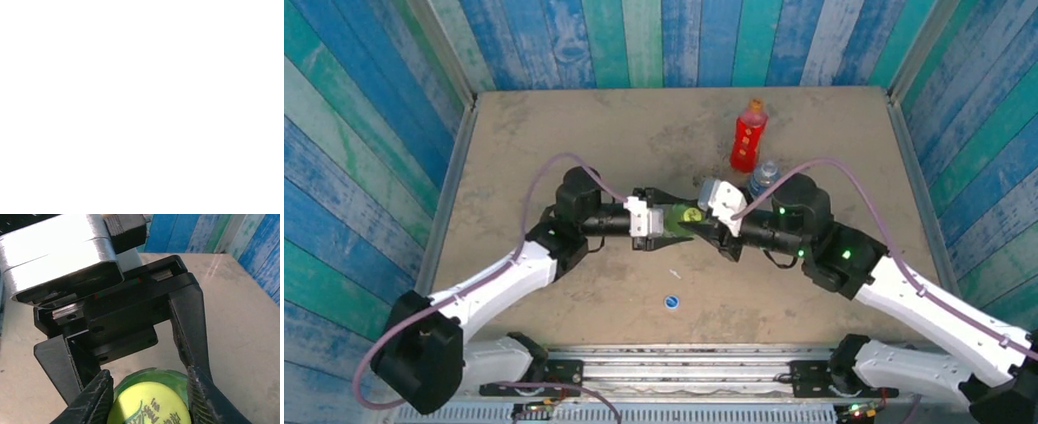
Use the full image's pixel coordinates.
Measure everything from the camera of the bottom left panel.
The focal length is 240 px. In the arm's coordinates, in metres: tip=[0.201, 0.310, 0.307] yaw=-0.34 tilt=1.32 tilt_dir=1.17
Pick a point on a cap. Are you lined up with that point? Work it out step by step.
Cap: at (148, 418)
Where the gripper would land, going straight down: (150, 381)
Gap right in the picture ≈ -0.002 m
Gap up in the picture ≈ -0.016 m
Picture right, in the arm's axes = (cos(yaw), sin(yaw)) = (cos(-0.34), sin(-0.34)) = (0.943, -0.333)
Picture up, in the arm's axes = (-sin(yaw), cos(yaw)) = (0.333, 0.943)
Move = gap right · picture right + gap up · picture up = -0.002 · (0.943, -0.333) + (-0.016) · (0.333, 0.943) = (-0.007, -0.014) m
Target = tip + move = (0.201, 0.310) + (-0.007, -0.014) = (0.194, 0.296) m
Length of the move = √((-0.007)² + (-0.014)²) = 0.016 m
Lined up (within 0.02 m)? 0.016 < 0.02, so yes
